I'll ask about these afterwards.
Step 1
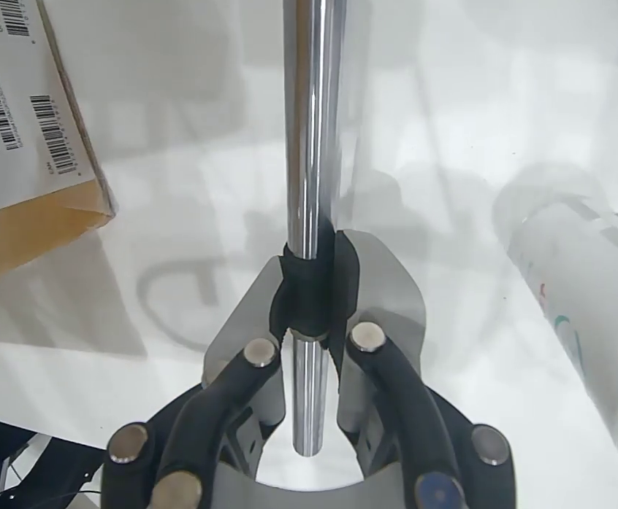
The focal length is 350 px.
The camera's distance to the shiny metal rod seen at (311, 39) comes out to 8 cm.
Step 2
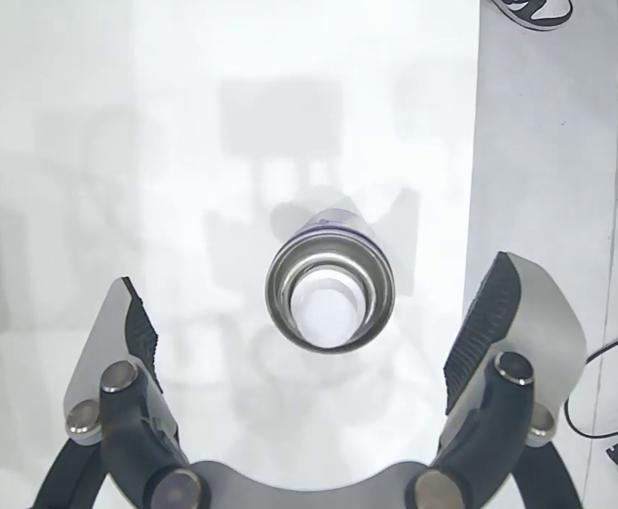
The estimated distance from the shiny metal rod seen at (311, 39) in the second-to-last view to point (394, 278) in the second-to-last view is 7 cm.
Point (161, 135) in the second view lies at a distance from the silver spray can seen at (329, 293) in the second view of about 16 cm.
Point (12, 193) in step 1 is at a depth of 14 cm.
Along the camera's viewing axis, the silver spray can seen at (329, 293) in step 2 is 11 cm out.
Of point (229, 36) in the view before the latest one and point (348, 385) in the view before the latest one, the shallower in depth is point (348, 385) in the view before the latest one.
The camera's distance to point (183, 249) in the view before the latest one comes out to 19 cm.
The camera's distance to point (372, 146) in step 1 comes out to 14 cm.
